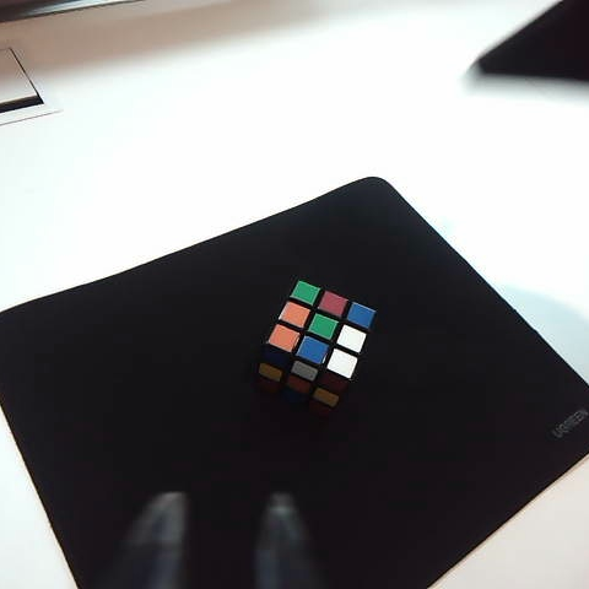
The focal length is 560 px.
To grasp the cube at <312, 350>, the gripper must open about 56 mm.
In this image, the depth of the cube at <312, 350> is roughly 332 mm.
